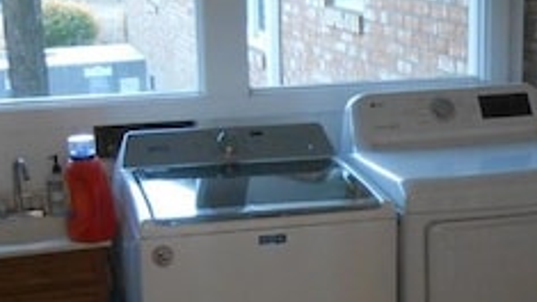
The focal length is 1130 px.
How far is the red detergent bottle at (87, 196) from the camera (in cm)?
324.4
